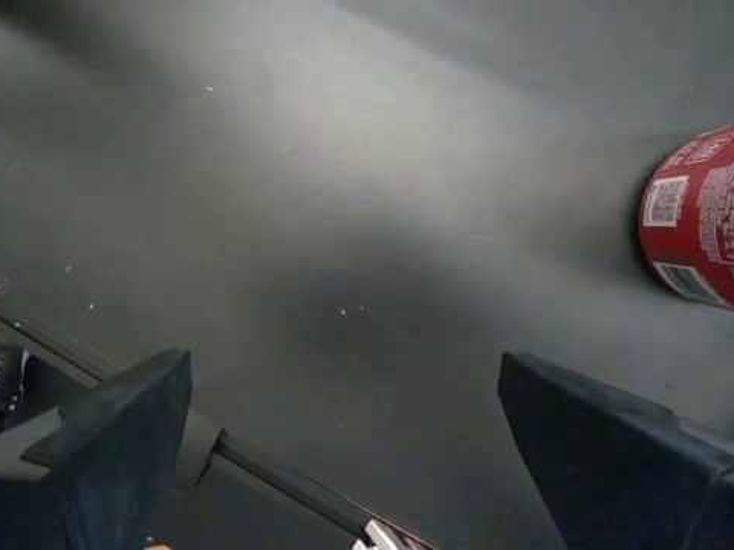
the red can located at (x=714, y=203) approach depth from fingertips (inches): 2
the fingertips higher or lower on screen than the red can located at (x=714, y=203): lower
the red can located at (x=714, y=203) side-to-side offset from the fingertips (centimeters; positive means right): +11
